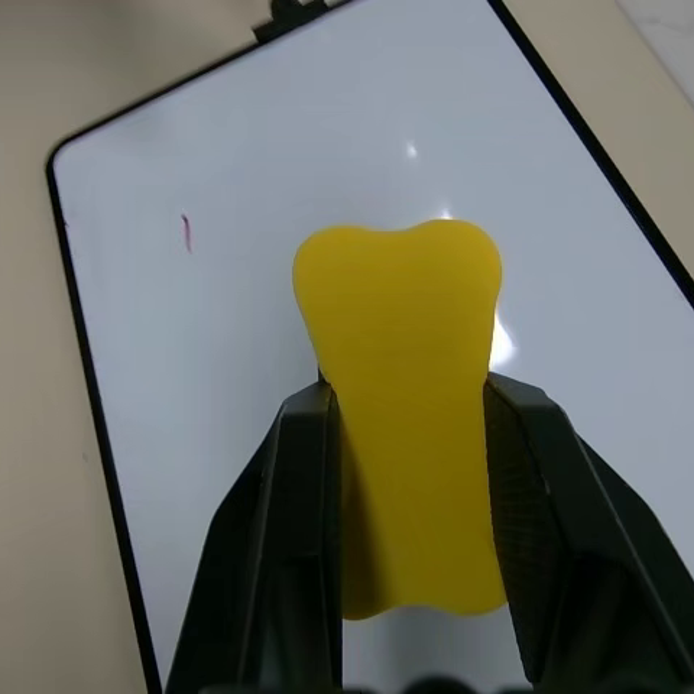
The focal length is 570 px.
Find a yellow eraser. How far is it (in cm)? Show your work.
Position in the image: (396, 304)
Edge pixels: (395, 232), (410, 603)
Apparent size = sqrt((410 - 395)**2 + (603 - 232)**2) = 371 px
Physical size ~ 6.1 cm
Distance from the camera = focal length * physical size / apparent size = 570 * 6.1 / 371 = 9.4 cm
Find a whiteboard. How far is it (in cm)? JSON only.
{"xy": [191, 223], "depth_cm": 22.1}
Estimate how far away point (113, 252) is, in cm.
22.5
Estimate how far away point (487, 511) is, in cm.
9.1
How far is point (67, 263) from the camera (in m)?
0.226
